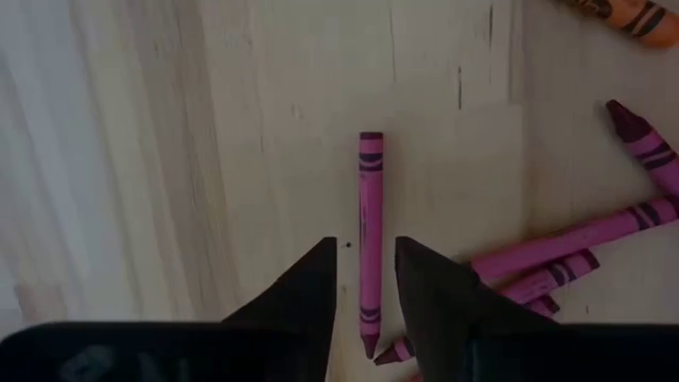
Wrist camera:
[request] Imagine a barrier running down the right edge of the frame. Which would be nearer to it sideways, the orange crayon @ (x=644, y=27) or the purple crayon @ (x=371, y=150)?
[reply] The orange crayon.
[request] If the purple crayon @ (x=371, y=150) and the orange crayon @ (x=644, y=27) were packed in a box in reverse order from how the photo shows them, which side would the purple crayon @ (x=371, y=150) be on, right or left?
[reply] Right.
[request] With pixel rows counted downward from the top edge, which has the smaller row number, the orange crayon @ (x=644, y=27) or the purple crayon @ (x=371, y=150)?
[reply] The orange crayon.
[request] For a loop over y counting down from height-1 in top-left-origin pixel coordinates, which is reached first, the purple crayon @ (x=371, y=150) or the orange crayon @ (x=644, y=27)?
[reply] The purple crayon.
